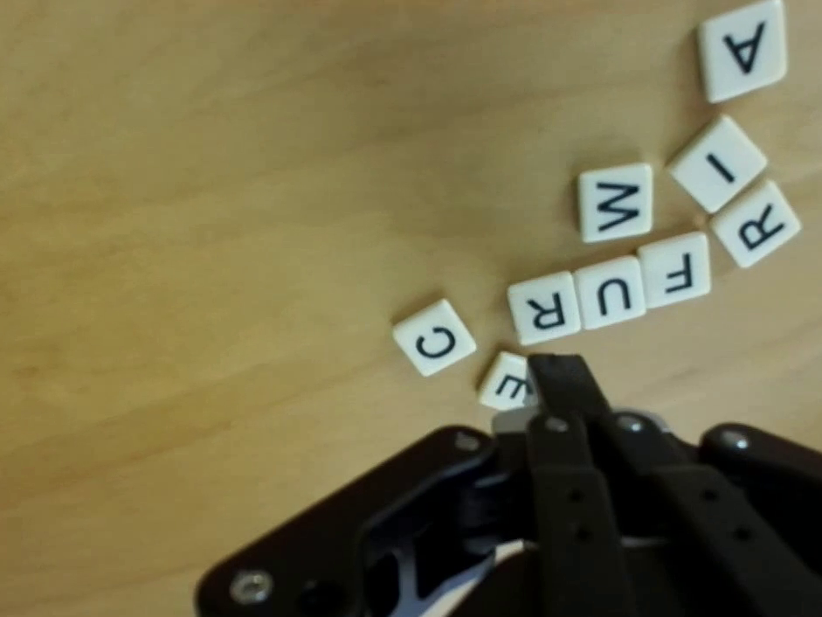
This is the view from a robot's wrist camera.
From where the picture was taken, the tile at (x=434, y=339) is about 18.5 centimetres away.
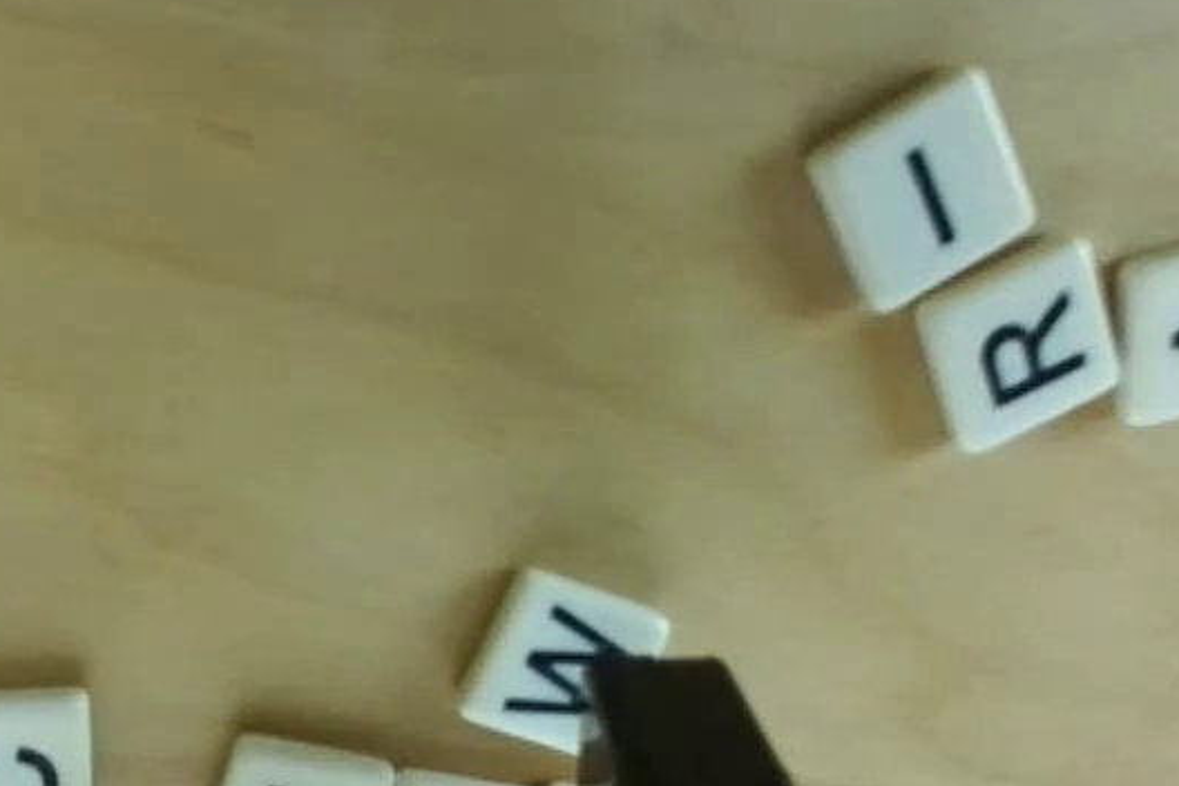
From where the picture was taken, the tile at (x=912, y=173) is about 16.7 centimetres away.
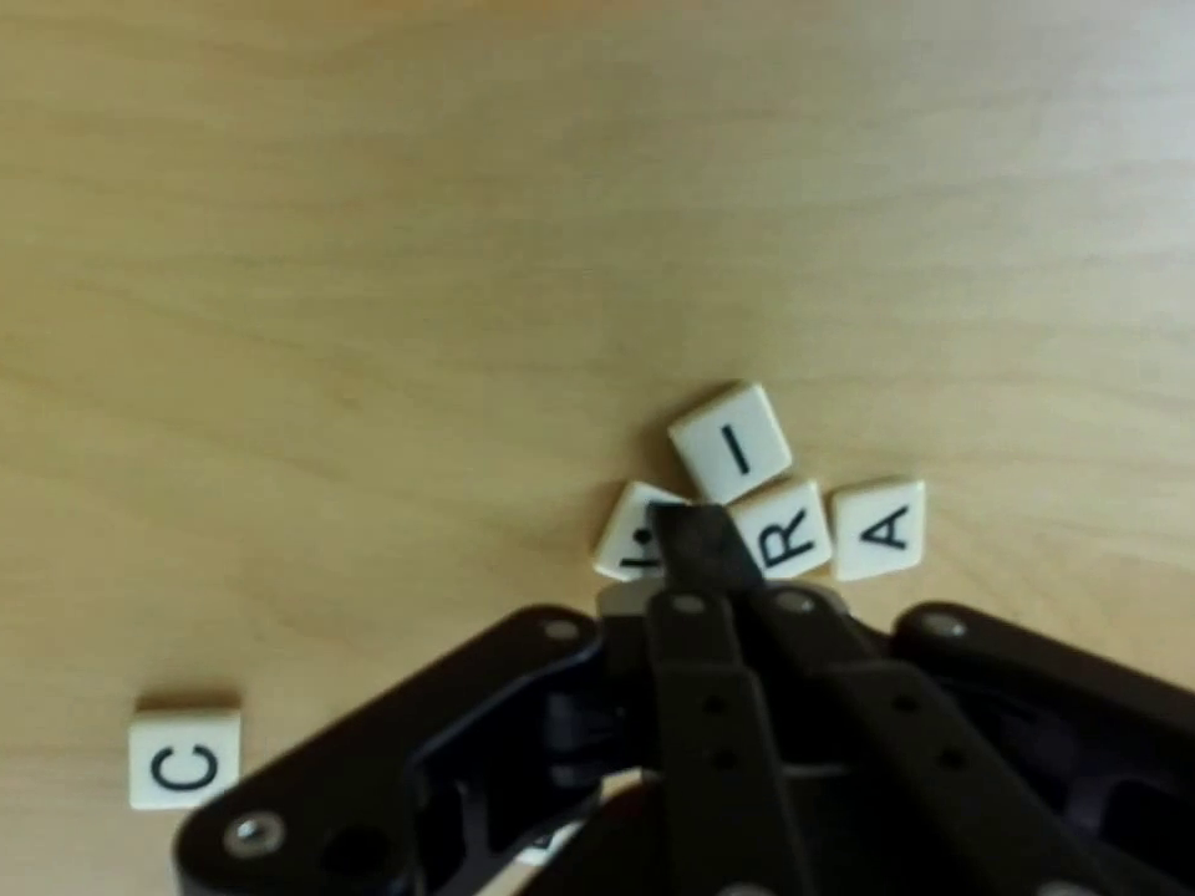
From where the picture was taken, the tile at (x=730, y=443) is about 17.1 centimetres away.
